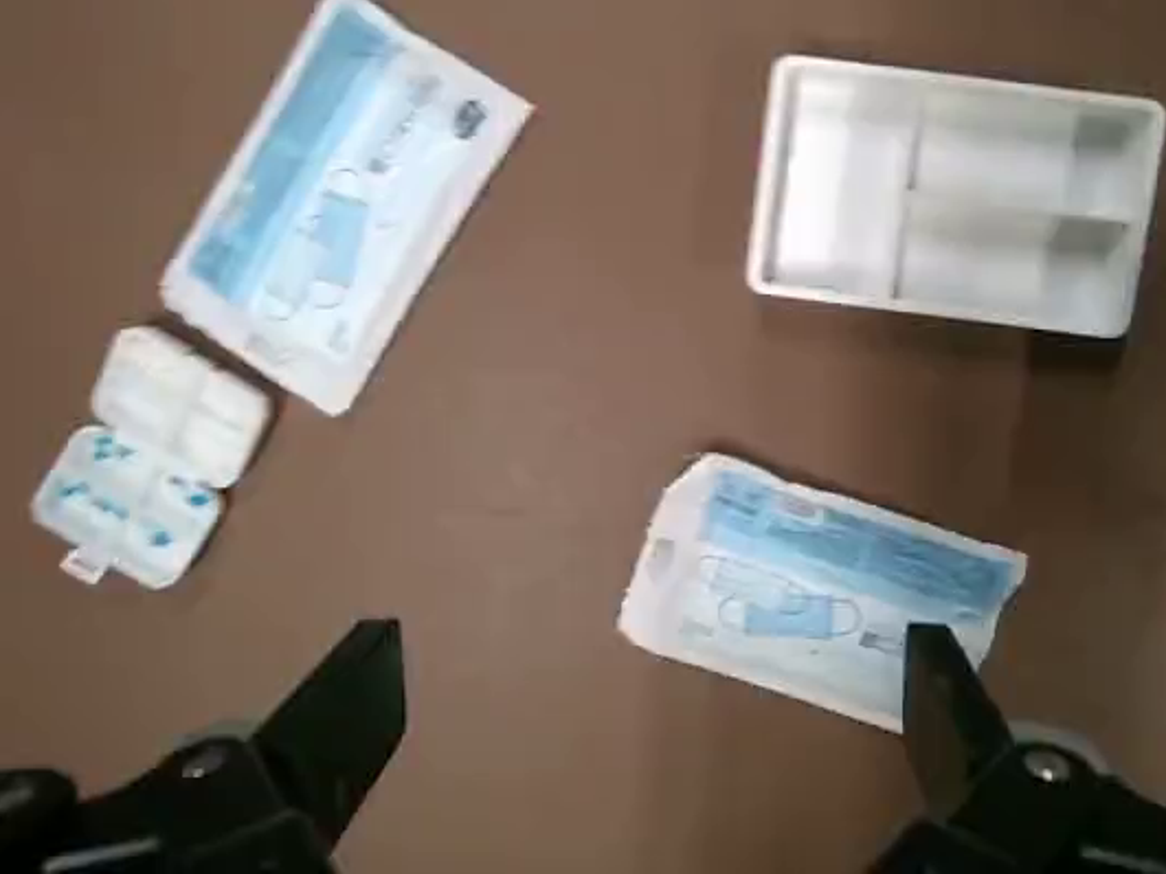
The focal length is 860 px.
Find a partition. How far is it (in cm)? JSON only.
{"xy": [954, 200], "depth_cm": 54.5}
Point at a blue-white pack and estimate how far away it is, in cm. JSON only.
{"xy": [815, 585], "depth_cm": 56.0}
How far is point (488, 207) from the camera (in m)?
0.559
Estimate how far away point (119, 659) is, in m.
0.601
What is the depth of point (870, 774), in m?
0.588
